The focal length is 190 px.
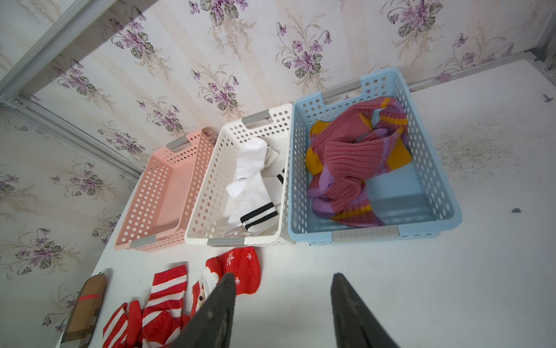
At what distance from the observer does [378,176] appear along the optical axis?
0.36 metres

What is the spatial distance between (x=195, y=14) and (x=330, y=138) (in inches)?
14.12

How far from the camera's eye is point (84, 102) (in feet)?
1.85

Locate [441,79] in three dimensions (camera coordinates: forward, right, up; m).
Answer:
(0.418, 0.347, 0.186)

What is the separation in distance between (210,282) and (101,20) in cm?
54.8

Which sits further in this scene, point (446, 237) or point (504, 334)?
point (446, 237)

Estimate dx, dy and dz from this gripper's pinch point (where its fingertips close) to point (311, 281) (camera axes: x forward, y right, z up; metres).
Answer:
(0.227, 0.051, -0.117)

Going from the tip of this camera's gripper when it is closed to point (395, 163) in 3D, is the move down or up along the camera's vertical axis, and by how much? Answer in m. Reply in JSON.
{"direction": "up", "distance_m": 0.065}

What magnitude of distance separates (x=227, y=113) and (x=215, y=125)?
6.4cm

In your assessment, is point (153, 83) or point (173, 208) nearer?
point (153, 83)

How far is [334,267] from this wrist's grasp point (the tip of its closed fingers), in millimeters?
258

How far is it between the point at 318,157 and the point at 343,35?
0.24 m

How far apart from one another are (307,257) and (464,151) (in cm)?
31.0

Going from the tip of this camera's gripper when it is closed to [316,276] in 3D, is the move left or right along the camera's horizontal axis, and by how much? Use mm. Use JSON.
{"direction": "right", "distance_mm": 60}

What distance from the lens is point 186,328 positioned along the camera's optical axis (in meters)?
0.06

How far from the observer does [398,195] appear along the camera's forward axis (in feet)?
1.08

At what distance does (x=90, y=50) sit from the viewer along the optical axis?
17.84 inches

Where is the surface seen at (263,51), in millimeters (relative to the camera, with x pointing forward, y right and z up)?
(436, -37, 254)

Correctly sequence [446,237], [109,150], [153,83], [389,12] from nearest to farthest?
[446,237] < [389,12] < [153,83] < [109,150]

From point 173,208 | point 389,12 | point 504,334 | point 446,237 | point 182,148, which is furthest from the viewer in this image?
point 182,148

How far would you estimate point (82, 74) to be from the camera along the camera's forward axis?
499 millimetres

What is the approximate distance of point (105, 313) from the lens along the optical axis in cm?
48.5

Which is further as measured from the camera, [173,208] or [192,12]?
[173,208]

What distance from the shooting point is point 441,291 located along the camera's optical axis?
0.25 m

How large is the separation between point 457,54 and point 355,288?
0.48 m

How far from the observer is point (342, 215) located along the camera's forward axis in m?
0.33

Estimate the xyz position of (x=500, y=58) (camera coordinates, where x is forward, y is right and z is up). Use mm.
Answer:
(398, 453, 219)
